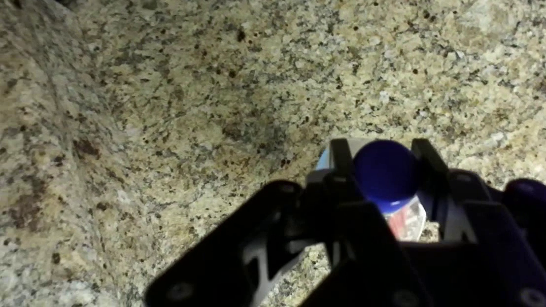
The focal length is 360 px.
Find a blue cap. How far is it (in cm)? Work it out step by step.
Location: (384, 160)
Opposite edges: (367, 144), (406, 202)
Size in pixels = √((406 - 367)² + (202 - 144)²) = 70 px
True size ≈ 2.9 cm
Depth = focal length · true size / size in pixels = 360 · 2.9 / 70 = 14.9 cm
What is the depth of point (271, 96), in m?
0.37
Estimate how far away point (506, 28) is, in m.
0.36
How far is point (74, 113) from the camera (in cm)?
31.7
